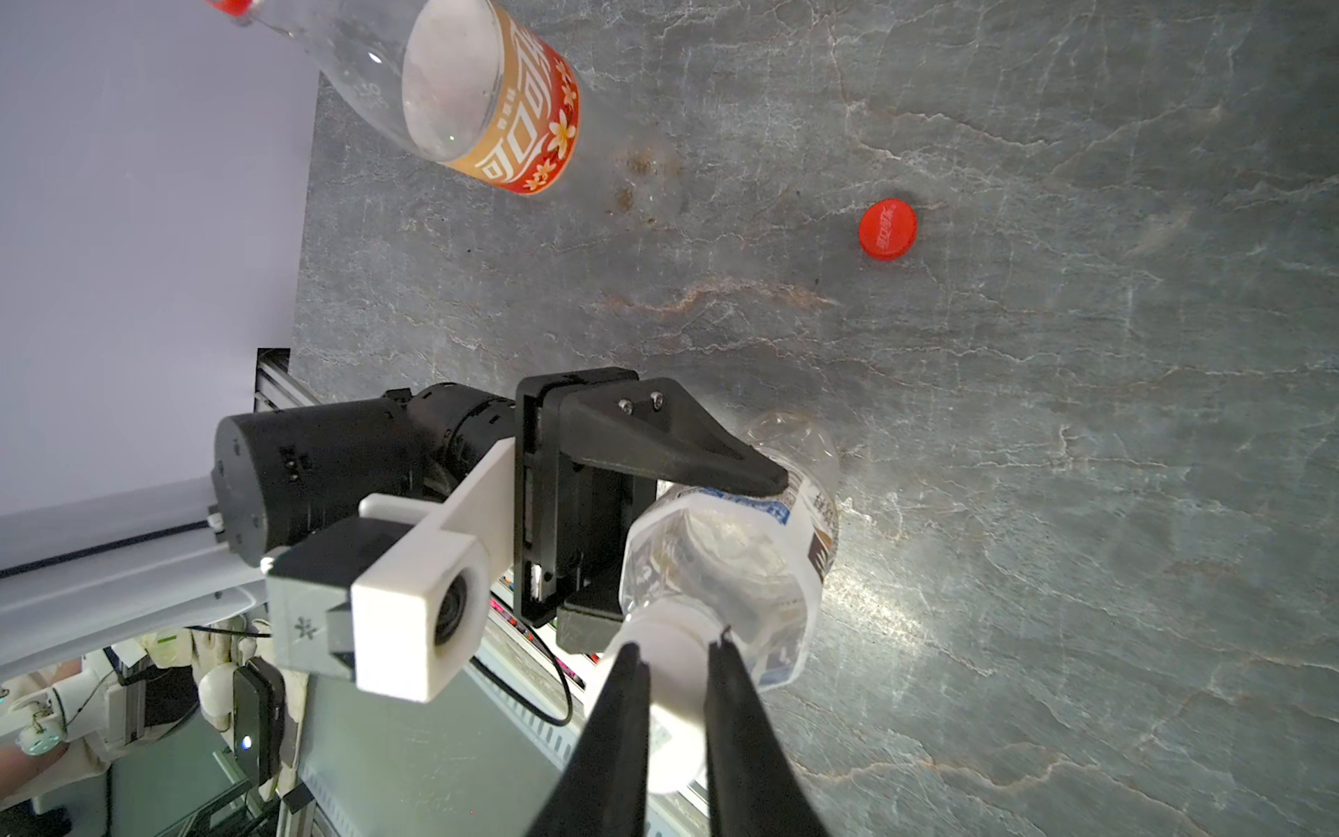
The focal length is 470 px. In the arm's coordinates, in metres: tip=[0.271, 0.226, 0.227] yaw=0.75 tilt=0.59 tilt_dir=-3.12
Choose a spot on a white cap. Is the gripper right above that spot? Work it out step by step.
White cap: at (671, 629)
Spot straight below the gripper: (680, 669)
Gap right in the picture ≈ -0.004 m
Gap up in the picture ≈ 0.006 m
Picture right, in the arm's axes = (cos(yaw), sin(yaw)) = (cos(0.75), sin(0.75)) = (0.732, 0.682)
Picture up, in the arm's axes = (-sin(yaw), cos(yaw)) = (-0.682, 0.732)
Move = gap right · picture right + gap up · picture up = -0.004 · (0.732, 0.682) + 0.006 · (-0.682, 0.732) = (-0.007, 0.002) m
Target = tip + move = (0.271, 0.226) + (-0.007, 0.002) = (0.264, 0.228) m
Length of the move = √((-0.007)² + 0.002²) = 0.007 m
Lined up (within 0.02 m)? 0.007 < 0.02, so yes
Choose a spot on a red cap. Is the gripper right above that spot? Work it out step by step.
Red cap: at (890, 219)
Spot straight below the gripper: (680, 669)
Gap right in the picture ≈ 0.026 m
Gap up in the picture ≈ 0.132 m
Picture right, in the arm's axes = (cos(yaw), sin(yaw)) = (cos(0.75), sin(0.75)) = (0.732, 0.682)
Picture up, in the arm's axes = (-sin(yaw), cos(yaw)) = (-0.682, 0.732)
Move = gap right · picture right + gap up · picture up = 0.026 · (0.732, 0.682) + 0.132 · (-0.682, 0.732) = (-0.071, 0.114) m
Target = tip + move = (0.271, 0.226) + (-0.071, 0.114) = (0.200, 0.340) m
Length of the move = √((-0.071)² + 0.114²) = 0.134 m
Lined up (within 0.02 m)? 0.134 ≥ 0.02, so no
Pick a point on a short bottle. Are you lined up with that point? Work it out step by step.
Short bottle: at (453, 79)
Spot straight below the gripper: (680, 669)
Gap right in the picture ≈ -0.115 m
Gap up in the picture ≈ 0.155 m
Picture right, in the arm's axes = (cos(yaw), sin(yaw)) = (cos(0.75), sin(0.75)) = (0.732, 0.682)
Picture up, in the arm's axes = (-sin(yaw), cos(yaw)) = (-0.682, 0.732)
Move = gap right · picture right + gap up · picture up = -0.115 · (0.732, 0.682) + 0.155 · (-0.682, 0.732) = (-0.190, 0.035) m
Target = tip + move = (0.271, 0.226) + (-0.190, 0.035) = (0.081, 0.261) m
Length of the move = √((-0.190)² + 0.035²) = 0.193 m
Lined up (within 0.02 m)? 0.193 ≥ 0.02, so no
